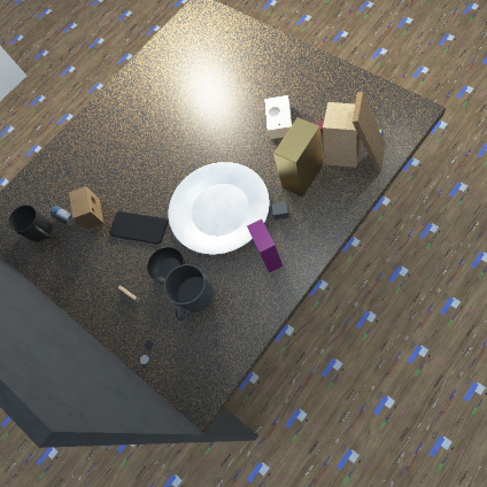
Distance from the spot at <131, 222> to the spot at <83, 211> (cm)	12
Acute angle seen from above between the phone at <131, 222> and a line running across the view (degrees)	15
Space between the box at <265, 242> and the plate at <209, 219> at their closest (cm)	2
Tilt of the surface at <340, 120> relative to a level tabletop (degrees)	0
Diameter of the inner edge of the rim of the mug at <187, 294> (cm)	9
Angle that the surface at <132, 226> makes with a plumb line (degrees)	90
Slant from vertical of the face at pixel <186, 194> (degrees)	73
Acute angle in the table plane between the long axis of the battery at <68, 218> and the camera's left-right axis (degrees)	31
